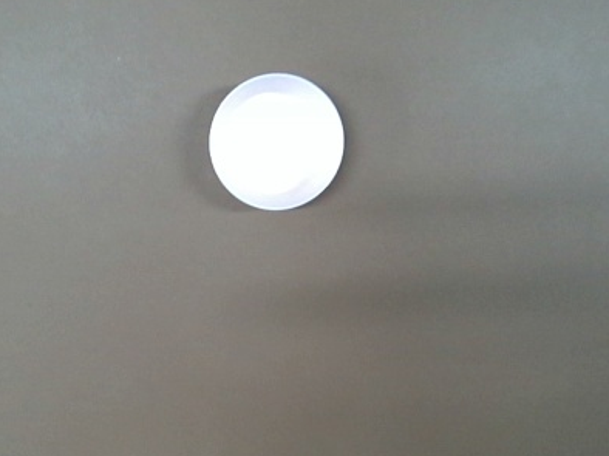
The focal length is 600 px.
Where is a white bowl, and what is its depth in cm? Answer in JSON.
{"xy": [277, 132], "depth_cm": 56.3}
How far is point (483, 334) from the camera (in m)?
0.611
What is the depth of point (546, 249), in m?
0.594
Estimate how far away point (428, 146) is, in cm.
57.2
